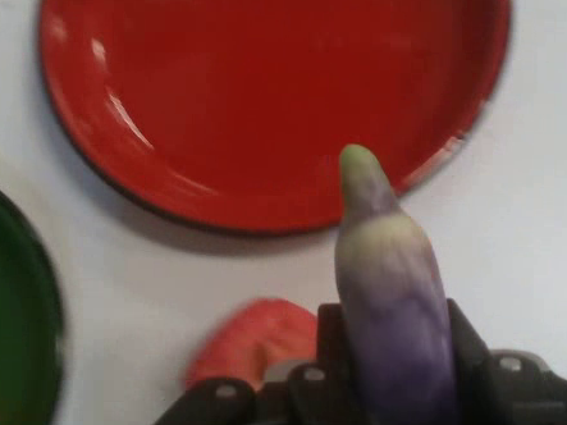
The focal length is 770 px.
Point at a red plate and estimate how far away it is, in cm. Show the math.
Location: (223, 46)
Edge pixels: (44, 71), (498, 71)
Apparent size = 498 - 44 = 454 px
True size ≈ 22.7 cm
Distance = focal length × true size / apparent size = 770 × 22.7 / 454 = 38.5 cm
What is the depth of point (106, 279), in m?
0.400
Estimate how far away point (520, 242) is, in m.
0.392
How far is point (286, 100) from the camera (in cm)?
41.2
